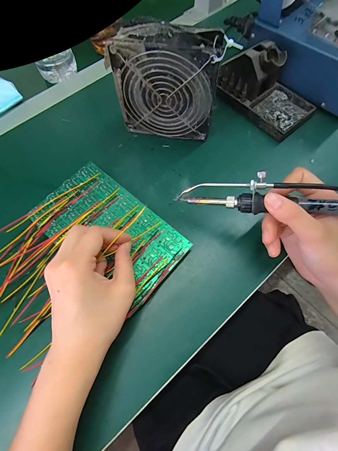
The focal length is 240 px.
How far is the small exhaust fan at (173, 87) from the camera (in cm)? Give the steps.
Edge pixels: (105, 48), (242, 48)
Physical size ≈ 17.1 cm
Apparent size = 242 - 105 = 137 px
Depth = focal length × physical size / apparent size = 240 × 17.1 / 137 = 30.0 cm
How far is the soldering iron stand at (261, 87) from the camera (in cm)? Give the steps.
Edge pixels: (235, 55), (296, 129)
Physical size ≈ 13.2 cm
Apparent size = √((296 - 235)² + (129 - 55)²) = 96 px
Depth = focal length × physical size / apparent size = 240 × 13.2 / 96 = 33.0 cm
